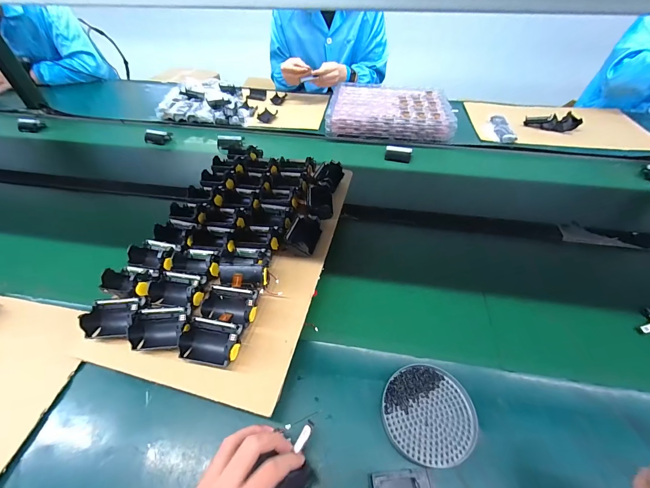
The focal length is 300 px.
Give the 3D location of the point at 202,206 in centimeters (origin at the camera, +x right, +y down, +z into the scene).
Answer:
(-22.0, -6.8, 53.5)

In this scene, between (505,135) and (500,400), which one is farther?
(505,135)

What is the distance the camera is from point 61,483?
356 mm

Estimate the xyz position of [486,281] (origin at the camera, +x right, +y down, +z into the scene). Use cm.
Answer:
(33.4, 7.6, 61.2)

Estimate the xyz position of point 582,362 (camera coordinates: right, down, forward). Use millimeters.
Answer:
(447, 205, 516)

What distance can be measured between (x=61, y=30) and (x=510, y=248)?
1591mm

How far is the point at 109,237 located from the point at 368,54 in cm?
113.1

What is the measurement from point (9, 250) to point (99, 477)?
0.566 m

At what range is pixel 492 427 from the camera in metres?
0.371

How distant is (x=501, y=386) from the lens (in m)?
0.401

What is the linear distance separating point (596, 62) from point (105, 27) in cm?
250.4

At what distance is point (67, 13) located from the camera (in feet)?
3.428

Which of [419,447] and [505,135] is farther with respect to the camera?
[505,135]

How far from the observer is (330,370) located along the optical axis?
0.425 meters

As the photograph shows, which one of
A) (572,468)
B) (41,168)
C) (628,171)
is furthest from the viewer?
(41,168)

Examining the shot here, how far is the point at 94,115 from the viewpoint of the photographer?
3.989 feet

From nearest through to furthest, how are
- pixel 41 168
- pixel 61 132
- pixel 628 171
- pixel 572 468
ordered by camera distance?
pixel 572 468, pixel 628 171, pixel 61 132, pixel 41 168

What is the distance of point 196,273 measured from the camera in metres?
0.448

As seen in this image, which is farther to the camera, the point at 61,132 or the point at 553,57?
the point at 553,57

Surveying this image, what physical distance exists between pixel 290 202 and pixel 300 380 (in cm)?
30.2

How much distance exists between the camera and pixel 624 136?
85.0cm

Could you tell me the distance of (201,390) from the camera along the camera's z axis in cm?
36.3

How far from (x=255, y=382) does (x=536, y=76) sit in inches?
72.17
